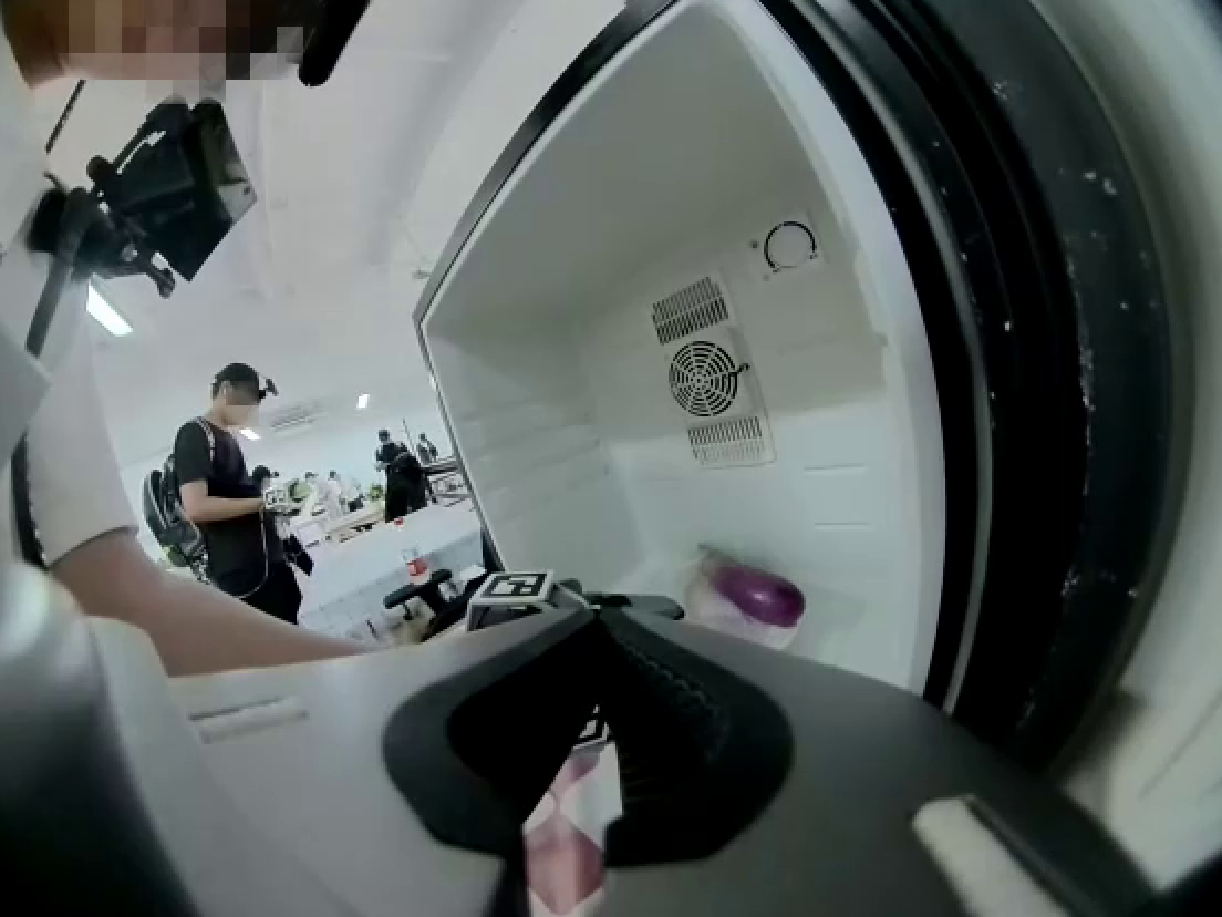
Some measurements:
How much is the width of the fan grille located at [702, 368]? Give it in cm.
8.0

